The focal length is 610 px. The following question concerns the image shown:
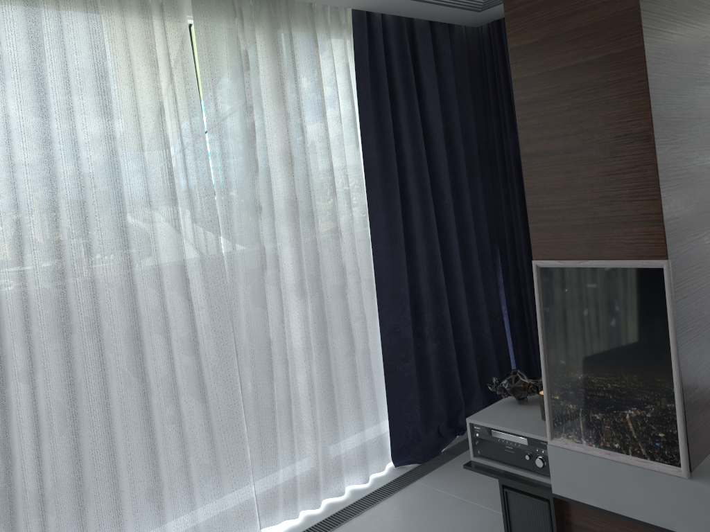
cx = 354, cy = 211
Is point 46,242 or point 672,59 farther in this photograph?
point 46,242

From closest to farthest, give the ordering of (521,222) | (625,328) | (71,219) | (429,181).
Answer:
1. (625,328)
2. (71,219)
3. (429,181)
4. (521,222)

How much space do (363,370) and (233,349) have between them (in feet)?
2.77

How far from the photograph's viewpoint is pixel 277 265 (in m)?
2.98

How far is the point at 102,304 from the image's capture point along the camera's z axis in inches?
96.2

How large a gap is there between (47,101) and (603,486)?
2475 millimetres

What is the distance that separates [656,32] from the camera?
2029 millimetres

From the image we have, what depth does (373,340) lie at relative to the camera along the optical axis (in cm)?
342

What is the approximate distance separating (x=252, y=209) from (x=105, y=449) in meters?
1.17

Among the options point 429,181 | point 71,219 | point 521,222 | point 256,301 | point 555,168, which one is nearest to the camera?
point 555,168

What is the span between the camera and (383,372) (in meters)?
3.43

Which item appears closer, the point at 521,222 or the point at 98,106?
the point at 98,106

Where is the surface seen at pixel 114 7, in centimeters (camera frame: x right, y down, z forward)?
(-101, -85, 256)

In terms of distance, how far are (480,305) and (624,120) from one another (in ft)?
6.94

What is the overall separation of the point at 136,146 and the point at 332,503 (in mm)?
2000

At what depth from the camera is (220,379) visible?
9.05ft

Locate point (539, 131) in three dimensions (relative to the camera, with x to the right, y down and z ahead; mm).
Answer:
(685, -295, 2270)

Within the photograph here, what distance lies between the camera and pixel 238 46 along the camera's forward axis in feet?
9.43

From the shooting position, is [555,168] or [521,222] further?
[521,222]

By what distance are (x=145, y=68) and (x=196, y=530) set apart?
1.99 meters

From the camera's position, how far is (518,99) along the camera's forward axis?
7.61ft

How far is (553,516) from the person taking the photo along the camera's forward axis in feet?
7.68

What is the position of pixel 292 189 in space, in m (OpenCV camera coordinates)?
(-0.31, -0.11, 3.04)
